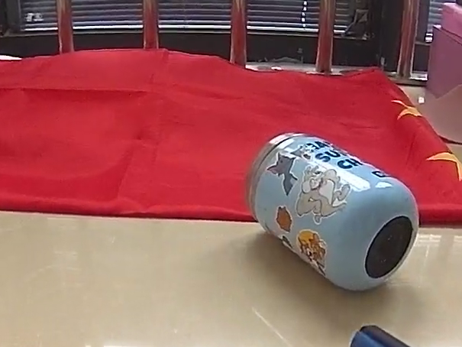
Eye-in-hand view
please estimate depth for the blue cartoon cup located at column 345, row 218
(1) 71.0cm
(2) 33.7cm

2

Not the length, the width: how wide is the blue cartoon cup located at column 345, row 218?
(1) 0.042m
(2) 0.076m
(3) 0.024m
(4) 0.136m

2

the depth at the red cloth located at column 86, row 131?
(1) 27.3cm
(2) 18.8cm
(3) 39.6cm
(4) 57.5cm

4

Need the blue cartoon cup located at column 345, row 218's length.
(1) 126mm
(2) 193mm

1

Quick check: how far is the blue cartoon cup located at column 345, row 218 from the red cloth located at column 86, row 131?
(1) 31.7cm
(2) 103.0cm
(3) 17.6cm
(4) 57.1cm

1

